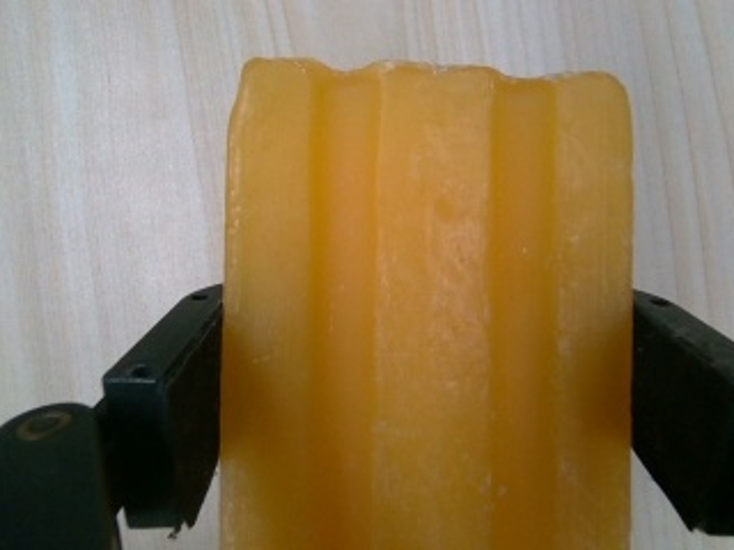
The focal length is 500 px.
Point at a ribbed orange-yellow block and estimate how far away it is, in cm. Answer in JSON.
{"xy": [427, 303], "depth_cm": 7.6}
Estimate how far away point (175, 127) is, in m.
0.16
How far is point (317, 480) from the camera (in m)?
0.08
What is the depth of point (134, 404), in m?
0.06
